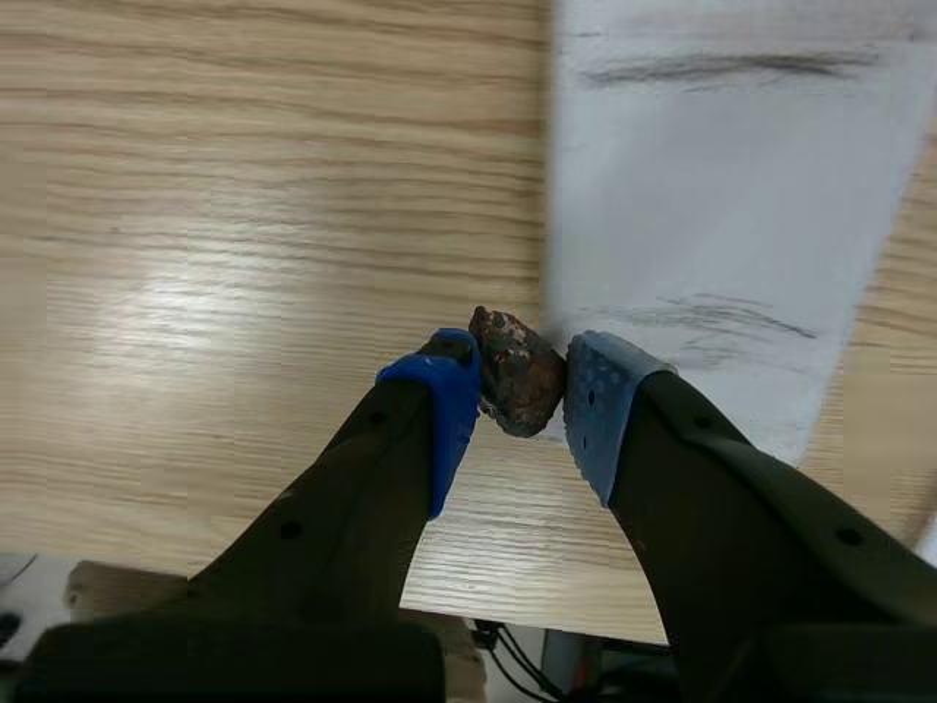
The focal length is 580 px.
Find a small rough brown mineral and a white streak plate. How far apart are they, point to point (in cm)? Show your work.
Small rough brown mineral: at (516, 371), depth ≈ 13.1 cm
White streak plate: at (762, 192), depth ≈ 10.0 cm
Difference in the image plane ≈ 5.2 cm
Depth difference = 13.1 - 10.0 = 3.1 cm
Total distance = √(difference in the image plane² + depth difference²) = √(5.2² + 3.1²) = 6.1 cm
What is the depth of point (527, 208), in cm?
12.1
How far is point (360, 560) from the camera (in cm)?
8.3
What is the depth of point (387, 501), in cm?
9.3
